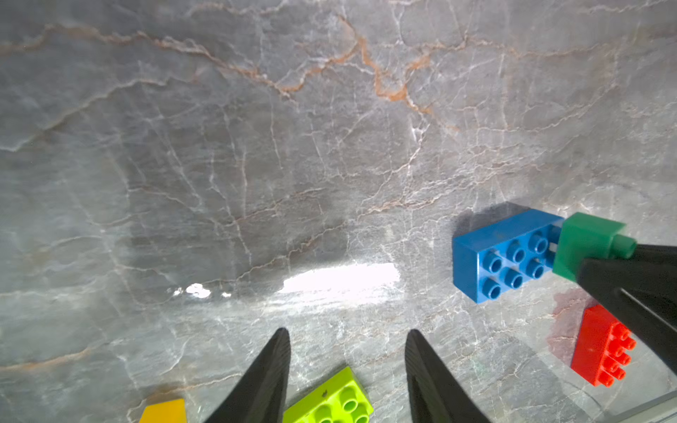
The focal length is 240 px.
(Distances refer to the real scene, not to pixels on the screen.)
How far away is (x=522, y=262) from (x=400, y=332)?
0.263ft

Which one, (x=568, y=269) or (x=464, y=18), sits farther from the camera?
(x=568, y=269)

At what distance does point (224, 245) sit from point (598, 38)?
228 mm

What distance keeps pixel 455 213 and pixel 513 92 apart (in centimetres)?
6.8

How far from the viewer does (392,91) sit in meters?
0.107

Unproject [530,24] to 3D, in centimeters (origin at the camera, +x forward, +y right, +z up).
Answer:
(12.0, 9.5, 8.8)

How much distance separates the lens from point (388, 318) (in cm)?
14.0

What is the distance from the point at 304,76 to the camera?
0.095 metres

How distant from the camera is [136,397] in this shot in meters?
0.106

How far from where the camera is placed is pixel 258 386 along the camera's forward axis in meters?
0.065

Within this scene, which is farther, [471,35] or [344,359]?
[344,359]

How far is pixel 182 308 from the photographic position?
0.103 m

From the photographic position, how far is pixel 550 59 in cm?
12.9

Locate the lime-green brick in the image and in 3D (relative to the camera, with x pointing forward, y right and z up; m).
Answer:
(330, 399), at (0.129, -0.008, -0.097)

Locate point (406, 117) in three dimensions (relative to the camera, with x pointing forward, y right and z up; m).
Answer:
(0.112, 0.029, 0.041)

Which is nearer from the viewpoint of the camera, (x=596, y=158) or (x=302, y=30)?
(x=302, y=30)

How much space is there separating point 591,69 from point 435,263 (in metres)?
0.143

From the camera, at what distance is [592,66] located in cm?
13.9
